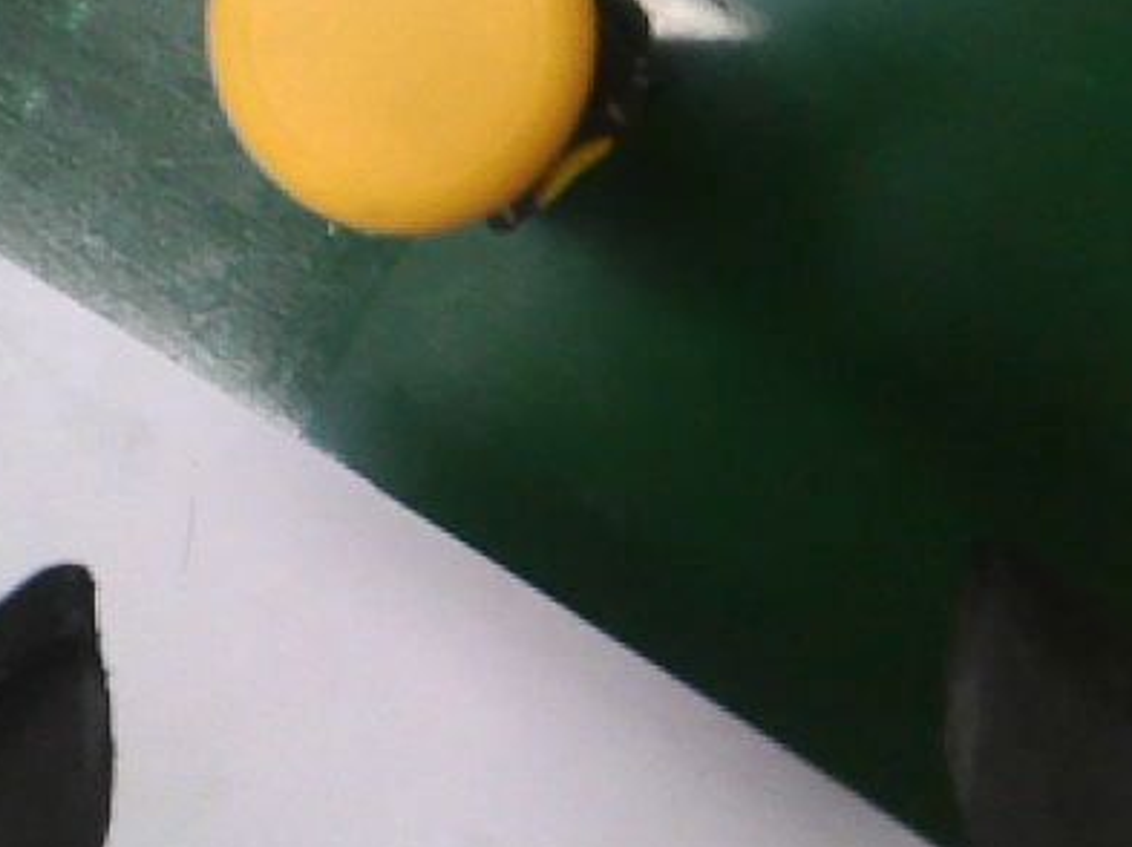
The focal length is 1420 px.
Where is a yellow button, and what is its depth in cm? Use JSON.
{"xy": [401, 15], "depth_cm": 11.0}
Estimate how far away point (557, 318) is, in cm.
21.0
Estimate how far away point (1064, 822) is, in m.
0.10
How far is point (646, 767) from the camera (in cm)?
29.1
